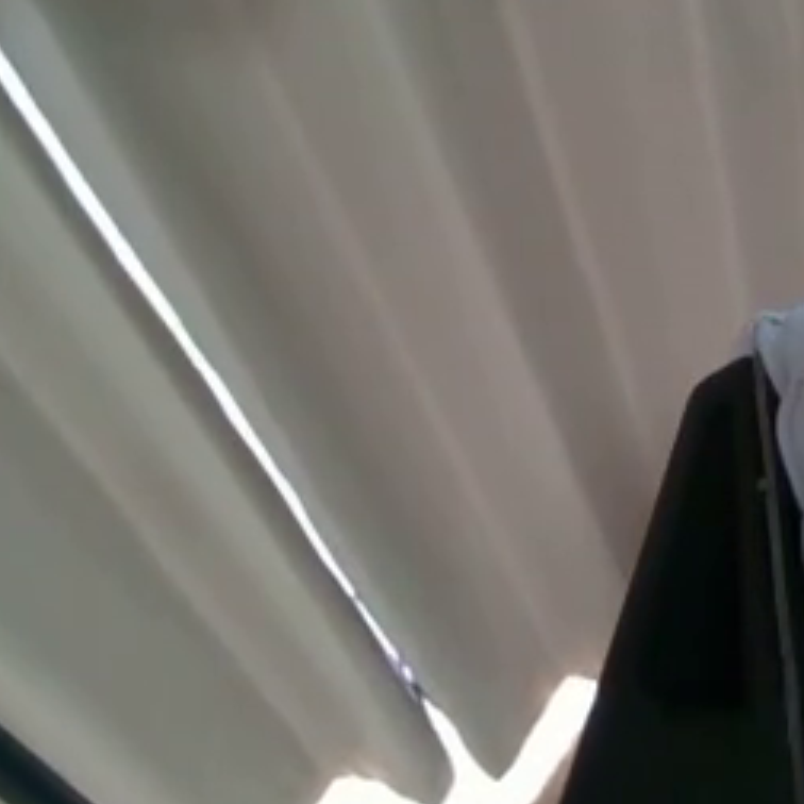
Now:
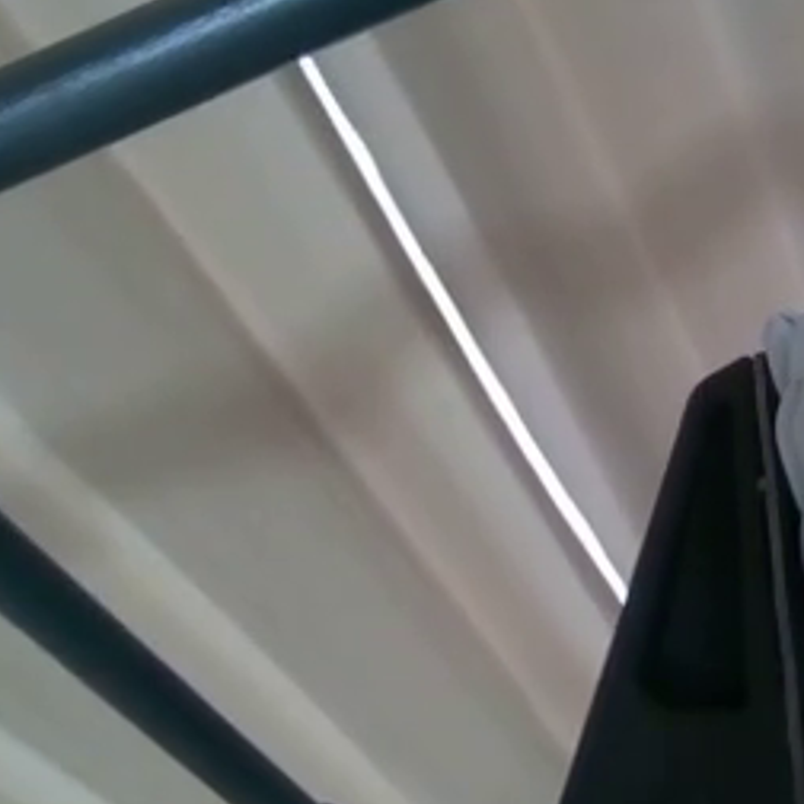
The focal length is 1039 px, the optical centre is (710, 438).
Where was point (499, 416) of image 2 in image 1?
[13, 119]
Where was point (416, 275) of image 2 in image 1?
out of view
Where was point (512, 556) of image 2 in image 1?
[55, 306]
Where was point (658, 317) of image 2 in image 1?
[205, 29]
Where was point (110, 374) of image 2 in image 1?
out of view
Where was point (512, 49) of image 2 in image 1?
out of view
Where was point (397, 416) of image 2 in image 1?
out of view
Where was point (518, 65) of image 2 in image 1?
out of view
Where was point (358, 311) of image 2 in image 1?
out of view
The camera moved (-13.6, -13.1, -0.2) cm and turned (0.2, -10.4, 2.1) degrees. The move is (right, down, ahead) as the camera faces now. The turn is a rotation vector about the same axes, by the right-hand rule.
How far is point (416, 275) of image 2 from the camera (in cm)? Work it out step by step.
Match in image 1: out of view, so can't triangulate
Estimated depth ≈ 49.4 cm
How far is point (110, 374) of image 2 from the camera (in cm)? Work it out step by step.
Match in image 1: out of view, so can't triangulate
Estimated depth ≈ 49.3 cm
